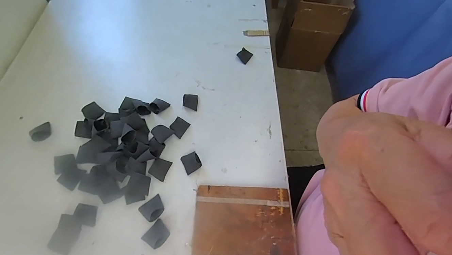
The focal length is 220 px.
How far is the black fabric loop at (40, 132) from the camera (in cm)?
47.0
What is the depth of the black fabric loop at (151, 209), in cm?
40.1
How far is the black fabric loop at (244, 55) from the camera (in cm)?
58.8
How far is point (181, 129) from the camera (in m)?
0.47
